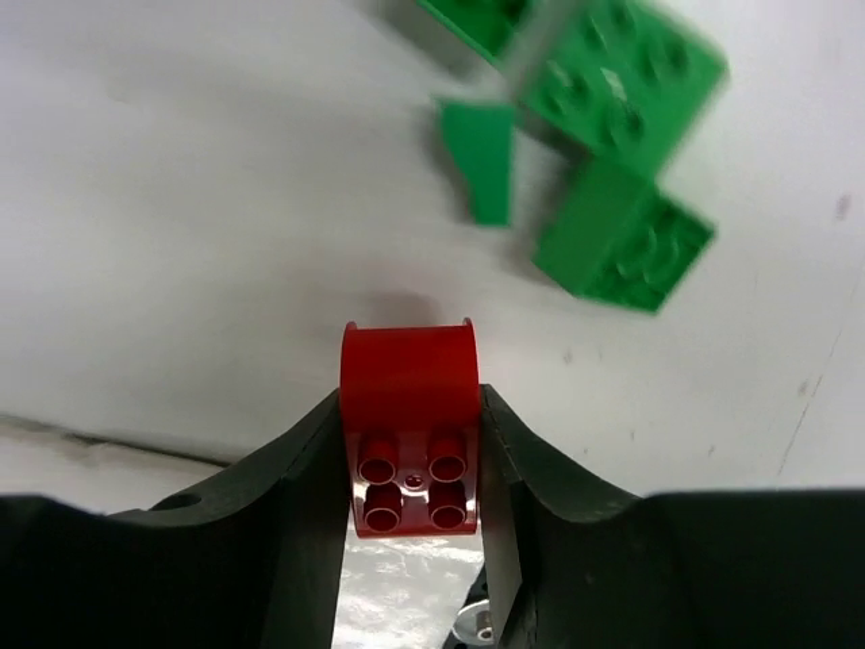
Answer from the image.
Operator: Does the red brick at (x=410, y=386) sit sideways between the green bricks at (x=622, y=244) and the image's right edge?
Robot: no
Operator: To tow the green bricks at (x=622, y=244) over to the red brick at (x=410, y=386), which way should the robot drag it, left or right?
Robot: left
